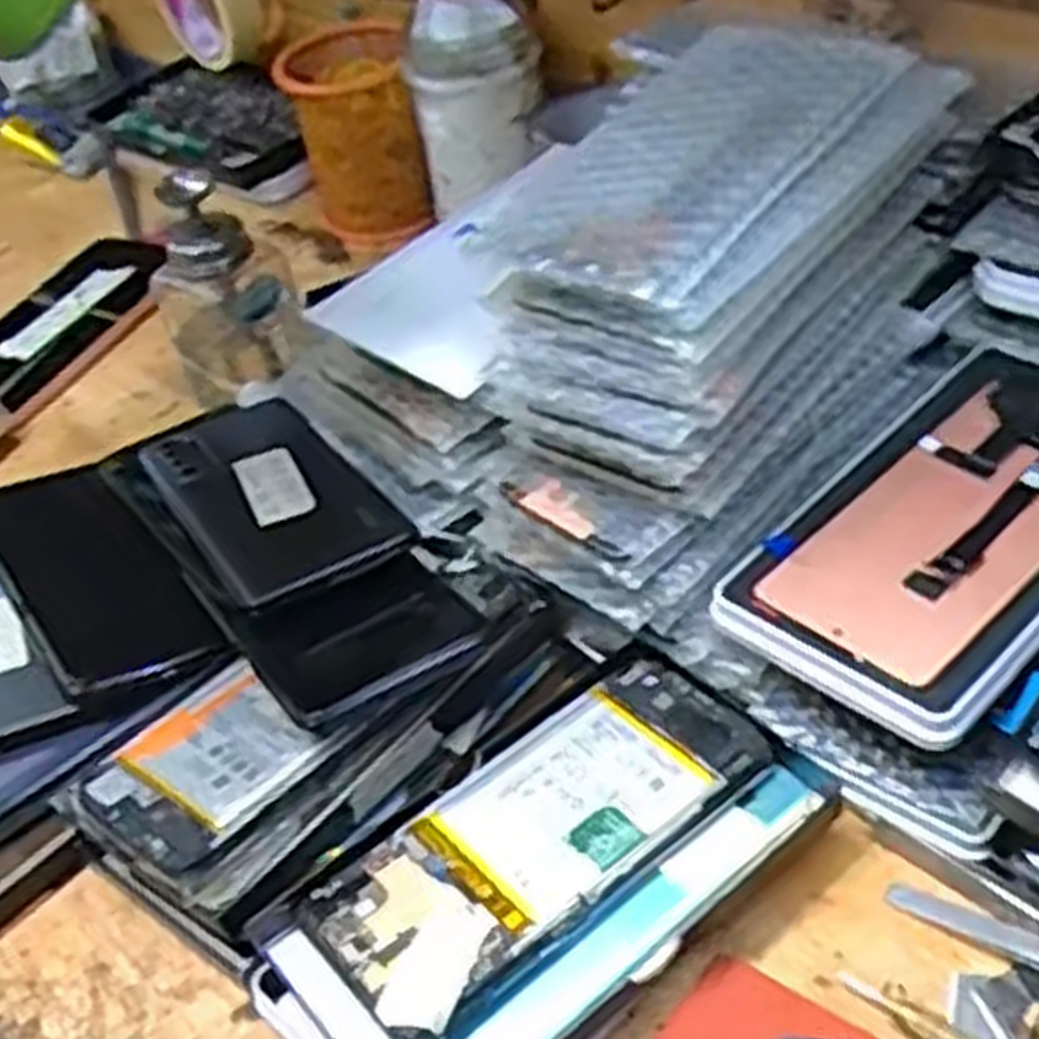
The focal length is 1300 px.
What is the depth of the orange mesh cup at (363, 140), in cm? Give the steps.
Edge pixels: (332, 26), (373, 257)
True span ≈ 14.2 cm
Span in the image = √((373 - 332)² + (257 - 26)²) = 235 px
Distance from the camera = focal length × true span / span in the image = 1300 × 14.2 / 235 = 78.6 cm
